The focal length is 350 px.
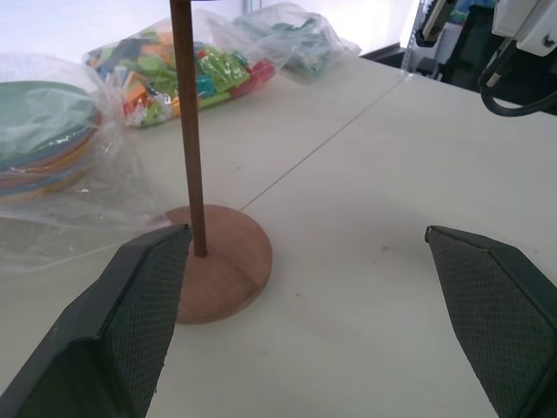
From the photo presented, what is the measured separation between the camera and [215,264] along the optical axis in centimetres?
31.2

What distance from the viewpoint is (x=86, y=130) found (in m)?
0.389

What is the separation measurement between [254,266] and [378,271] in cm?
12.0

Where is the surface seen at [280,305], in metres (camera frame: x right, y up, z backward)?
(0.002, -0.082, -0.297)

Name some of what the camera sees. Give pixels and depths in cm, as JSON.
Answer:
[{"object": "rod", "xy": [187, 131], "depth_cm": 24.1}]

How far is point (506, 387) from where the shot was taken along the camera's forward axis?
68 mm

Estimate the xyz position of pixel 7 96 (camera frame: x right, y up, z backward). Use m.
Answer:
(-0.308, 0.130, -0.384)

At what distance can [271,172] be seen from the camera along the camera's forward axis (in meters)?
0.443

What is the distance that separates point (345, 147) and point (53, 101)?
376 millimetres

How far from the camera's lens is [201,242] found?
1.011 ft

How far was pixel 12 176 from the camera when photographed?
341mm

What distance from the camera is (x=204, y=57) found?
21.91 inches

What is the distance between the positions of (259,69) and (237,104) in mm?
80

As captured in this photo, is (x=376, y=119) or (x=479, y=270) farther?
(x=376, y=119)

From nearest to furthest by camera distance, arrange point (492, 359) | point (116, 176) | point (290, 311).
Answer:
1. point (492, 359)
2. point (290, 311)
3. point (116, 176)

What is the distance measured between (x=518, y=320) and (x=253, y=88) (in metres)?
0.588

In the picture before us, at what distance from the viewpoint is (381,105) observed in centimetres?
62.1

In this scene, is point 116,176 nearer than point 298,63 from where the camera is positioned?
Yes
